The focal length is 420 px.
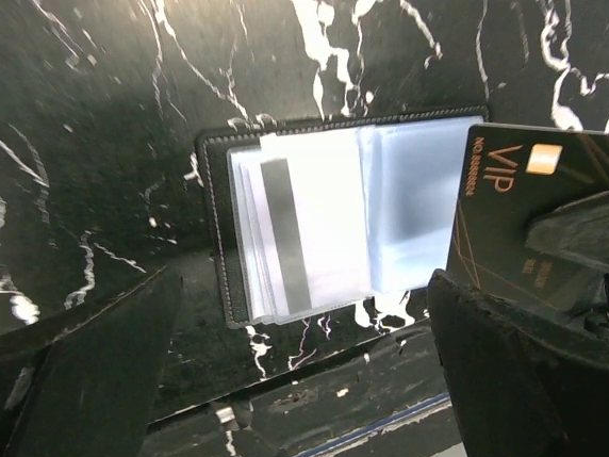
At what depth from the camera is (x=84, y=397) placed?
0.087 meters

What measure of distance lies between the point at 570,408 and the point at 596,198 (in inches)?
3.92

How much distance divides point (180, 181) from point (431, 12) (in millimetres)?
145

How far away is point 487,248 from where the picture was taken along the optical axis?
0.556ft

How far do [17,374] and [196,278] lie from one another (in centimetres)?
14.5

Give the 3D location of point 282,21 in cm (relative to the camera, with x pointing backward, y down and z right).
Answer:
(-18.1, -9.0, -0.9)

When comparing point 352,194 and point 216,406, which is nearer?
point 352,194

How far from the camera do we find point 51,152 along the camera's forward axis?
0.565 ft

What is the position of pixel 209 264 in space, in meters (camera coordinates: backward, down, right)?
(-0.211, 0.018, -0.048)

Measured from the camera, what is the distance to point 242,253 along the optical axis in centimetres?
21.1

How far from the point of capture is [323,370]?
26.2 cm

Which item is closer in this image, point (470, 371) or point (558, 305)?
point (470, 371)

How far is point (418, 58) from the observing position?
8.08 inches

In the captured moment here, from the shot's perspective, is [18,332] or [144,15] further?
[144,15]

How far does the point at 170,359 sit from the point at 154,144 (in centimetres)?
11.5

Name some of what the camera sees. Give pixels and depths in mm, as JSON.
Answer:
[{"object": "black VIP card", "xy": [507, 195], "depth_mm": 153}, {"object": "card holder", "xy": [326, 227], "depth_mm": 216}, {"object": "pale card", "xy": [285, 238], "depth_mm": 212}]

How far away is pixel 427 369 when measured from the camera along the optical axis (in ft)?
0.951

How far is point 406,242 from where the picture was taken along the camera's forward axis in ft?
0.768
